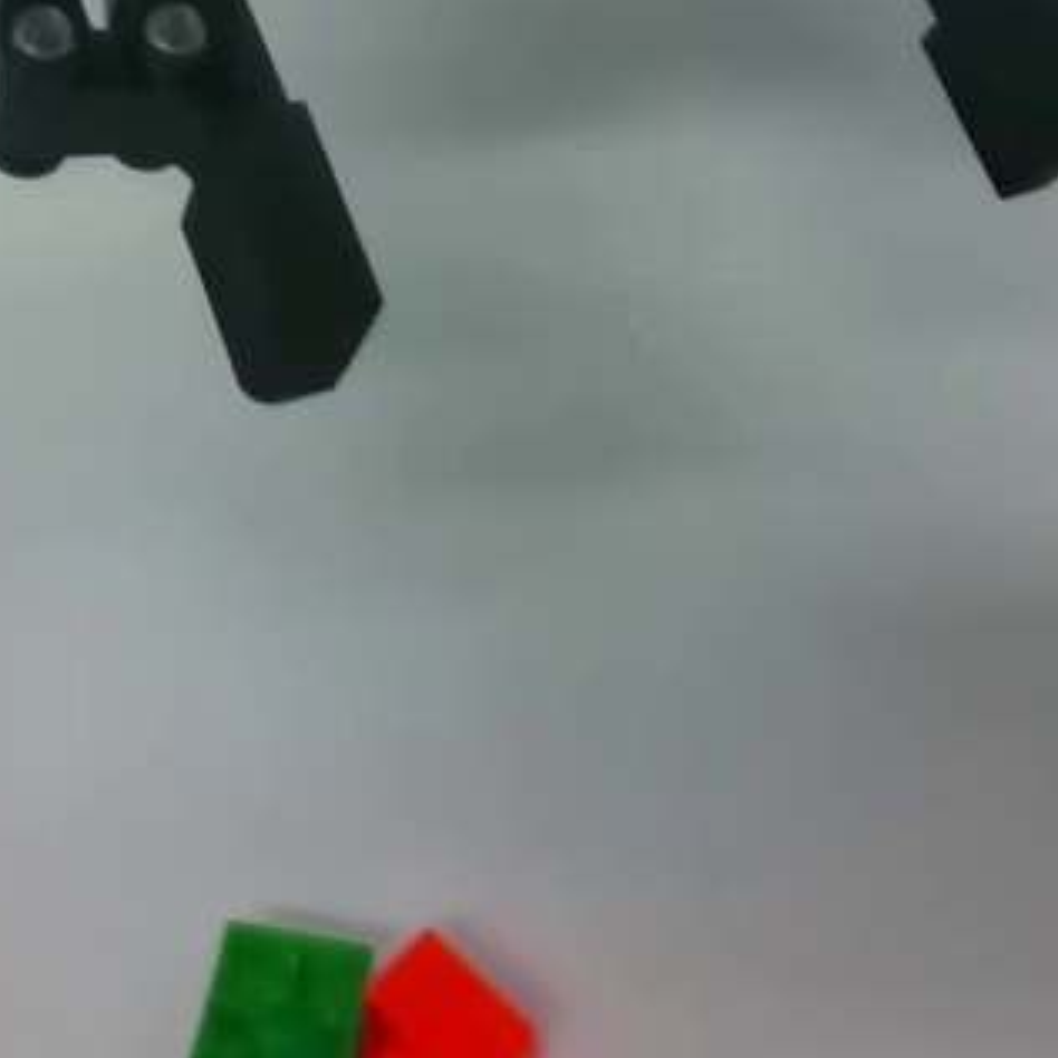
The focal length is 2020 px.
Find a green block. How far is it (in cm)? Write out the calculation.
Location: (279, 1032)
Endpoints: (205, 1017), (361, 1041)
Size in the image = sqrt((361 - 205)^2 + (1041 - 1017)^2) = 158 px
Real size ≈ 1.6 cm
Depth = focal length * real size / size in the image = 2020 * 1.6 / 158 = 20.5 cm
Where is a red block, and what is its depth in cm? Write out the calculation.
Location: (450, 1049)
Endpoints: (366, 1022), (530, 1022)
Size in the image = 530 - 366 = 164 px
Real size ≈ 1.7 cm
Depth = focal length * real size / size in the image = 2020 * 1.7 / 164 = 20.9 cm
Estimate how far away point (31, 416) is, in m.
0.279
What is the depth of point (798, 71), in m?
0.317
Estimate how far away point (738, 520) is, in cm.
26.1
